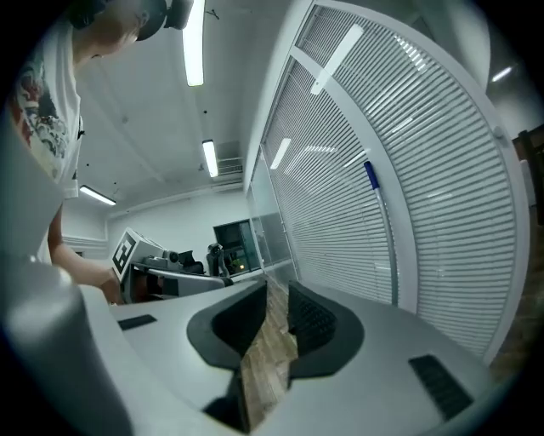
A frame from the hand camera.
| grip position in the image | <371, 175> |
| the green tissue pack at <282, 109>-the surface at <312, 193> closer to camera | Not in this picture. |
